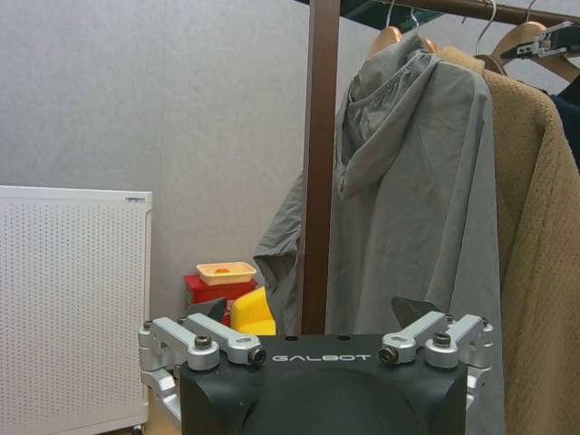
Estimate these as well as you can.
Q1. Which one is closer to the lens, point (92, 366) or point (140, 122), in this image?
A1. point (92, 366)

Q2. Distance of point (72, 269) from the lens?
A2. 3.7 ft

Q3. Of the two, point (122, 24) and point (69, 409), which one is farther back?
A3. point (122, 24)

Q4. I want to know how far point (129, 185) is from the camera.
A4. 5.6 ft

